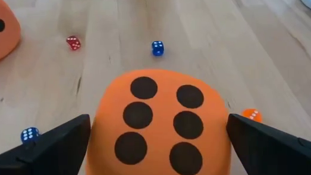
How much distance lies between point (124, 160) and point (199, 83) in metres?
0.064

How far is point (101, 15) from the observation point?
1.000ft

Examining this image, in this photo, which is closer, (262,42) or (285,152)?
(285,152)

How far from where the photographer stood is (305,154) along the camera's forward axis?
0.216 ft

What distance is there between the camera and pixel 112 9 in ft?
1.037

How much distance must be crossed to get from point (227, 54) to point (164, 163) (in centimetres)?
20.0

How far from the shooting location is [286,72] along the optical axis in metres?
0.239

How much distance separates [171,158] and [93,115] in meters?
0.128

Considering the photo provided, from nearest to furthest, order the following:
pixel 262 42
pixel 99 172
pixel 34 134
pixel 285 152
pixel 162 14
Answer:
pixel 285 152
pixel 99 172
pixel 34 134
pixel 262 42
pixel 162 14

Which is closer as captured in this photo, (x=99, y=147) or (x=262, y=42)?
(x=99, y=147)

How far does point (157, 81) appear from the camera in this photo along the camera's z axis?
0.389 ft

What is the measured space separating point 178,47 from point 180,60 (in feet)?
0.079

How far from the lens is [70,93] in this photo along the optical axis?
21.6 cm

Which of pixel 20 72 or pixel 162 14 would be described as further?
pixel 162 14

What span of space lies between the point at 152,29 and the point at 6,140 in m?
0.224

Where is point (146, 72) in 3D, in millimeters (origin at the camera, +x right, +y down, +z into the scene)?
(-6, -9, 121)

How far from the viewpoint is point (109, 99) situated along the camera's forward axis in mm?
111

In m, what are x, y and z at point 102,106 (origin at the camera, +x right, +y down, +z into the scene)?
(-0.031, 0.011, 0.110)

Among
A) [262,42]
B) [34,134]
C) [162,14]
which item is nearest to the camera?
[34,134]

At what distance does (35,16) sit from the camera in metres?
0.304

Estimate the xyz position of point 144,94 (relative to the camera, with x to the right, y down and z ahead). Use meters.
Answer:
(-0.006, 0.004, 0.113)

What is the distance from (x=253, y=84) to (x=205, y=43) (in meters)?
0.083

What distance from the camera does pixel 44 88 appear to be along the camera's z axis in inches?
8.66
